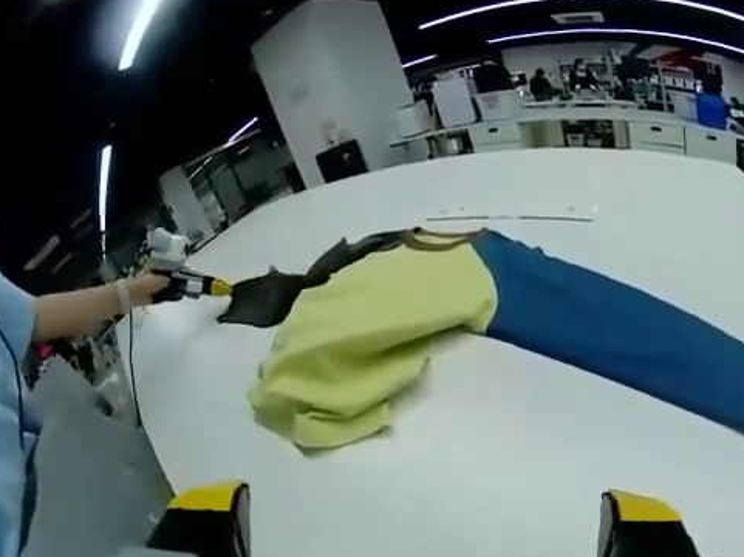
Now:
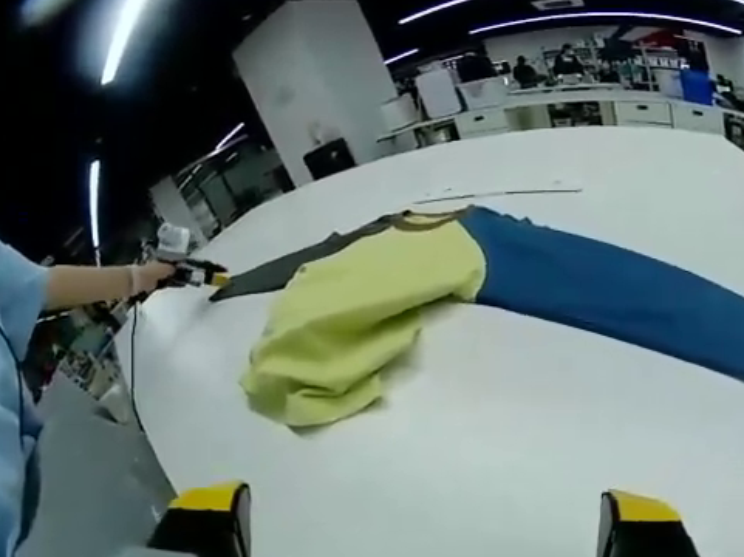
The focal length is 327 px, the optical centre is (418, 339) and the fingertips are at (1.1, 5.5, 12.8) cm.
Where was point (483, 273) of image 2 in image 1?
[494, 303]
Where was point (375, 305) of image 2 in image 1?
[386, 331]
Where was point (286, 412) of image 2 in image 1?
[294, 430]
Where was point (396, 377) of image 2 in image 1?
[404, 406]
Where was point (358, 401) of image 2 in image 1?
[365, 427]
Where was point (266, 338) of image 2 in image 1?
[276, 353]
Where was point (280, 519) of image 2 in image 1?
[285, 535]
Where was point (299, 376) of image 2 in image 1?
[308, 399]
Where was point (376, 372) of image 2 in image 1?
[385, 400]
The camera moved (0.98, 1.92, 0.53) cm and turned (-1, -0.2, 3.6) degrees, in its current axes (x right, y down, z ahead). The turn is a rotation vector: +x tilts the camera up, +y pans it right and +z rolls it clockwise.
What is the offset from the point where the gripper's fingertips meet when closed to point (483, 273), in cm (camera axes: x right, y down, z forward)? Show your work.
Match in image 1: (494, 303)
Lens distortion: too large to triangulate
Estimated depth: about 29.9 cm
Right of the camera: about 6.1 cm
Down from the camera: about -6.2 cm
From the fingertips = (right, down, depth) - fingertips = (6.1, -6.2, 29.9) - (1.1, 5.5, 12.8) = (5.0, -11.7, 17.1) cm
Between the fingers? no
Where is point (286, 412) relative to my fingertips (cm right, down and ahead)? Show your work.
Match in image 1: (294, 430)
Lens distortion: too large to triangulate
Estimated depth: about 25.2 cm
Right of the camera: about -10.9 cm
Down from the camera: about 6.1 cm
From the fingertips = (right, down, depth) - fingertips = (-10.9, 6.1, 25.2) - (1.1, 5.5, 12.8) = (-12.0, 0.6, 12.4) cm
Between the fingers? no
